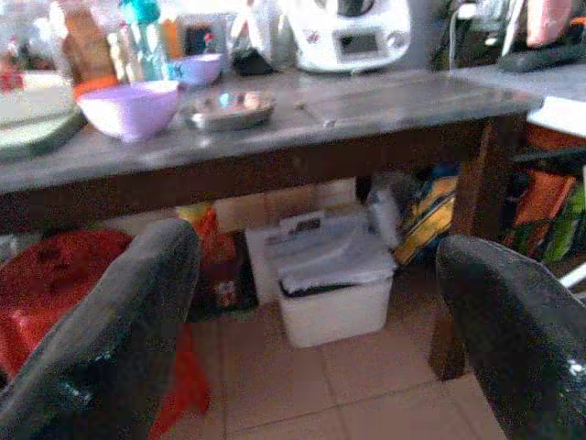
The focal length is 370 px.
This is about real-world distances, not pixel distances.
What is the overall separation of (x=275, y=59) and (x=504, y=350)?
3.557 ft

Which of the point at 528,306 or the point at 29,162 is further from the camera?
the point at 29,162

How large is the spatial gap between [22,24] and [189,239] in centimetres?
111.6

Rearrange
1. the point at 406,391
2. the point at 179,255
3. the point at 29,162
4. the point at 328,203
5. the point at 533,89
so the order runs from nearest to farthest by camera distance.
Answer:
the point at 179,255
the point at 29,162
the point at 533,89
the point at 406,391
the point at 328,203

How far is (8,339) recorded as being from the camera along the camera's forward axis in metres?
0.65

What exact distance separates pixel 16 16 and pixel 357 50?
80.8cm

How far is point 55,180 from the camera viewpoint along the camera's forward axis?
46.6 centimetres

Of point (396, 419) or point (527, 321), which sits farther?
point (396, 419)

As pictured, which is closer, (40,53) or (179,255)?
(179,255)

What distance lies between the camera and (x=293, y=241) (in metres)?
1.09

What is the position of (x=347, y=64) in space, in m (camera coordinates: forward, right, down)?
(0.847, 0.116, -0.353)

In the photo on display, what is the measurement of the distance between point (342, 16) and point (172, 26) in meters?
0.42

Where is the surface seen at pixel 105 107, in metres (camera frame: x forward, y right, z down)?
(0.492, -0.253, -0.149)

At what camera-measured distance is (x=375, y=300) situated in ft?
3.43

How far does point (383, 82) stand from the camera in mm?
779

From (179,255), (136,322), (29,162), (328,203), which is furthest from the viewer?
(328,203)

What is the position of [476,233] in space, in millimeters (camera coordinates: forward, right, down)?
(710, 344, 26)

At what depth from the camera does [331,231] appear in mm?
1100

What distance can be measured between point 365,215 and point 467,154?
0.54 m

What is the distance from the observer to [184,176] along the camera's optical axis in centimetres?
50.5

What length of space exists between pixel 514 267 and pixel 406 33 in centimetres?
93.1

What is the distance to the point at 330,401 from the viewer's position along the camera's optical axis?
93.2cm

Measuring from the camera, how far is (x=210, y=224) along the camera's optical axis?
1.12 metres
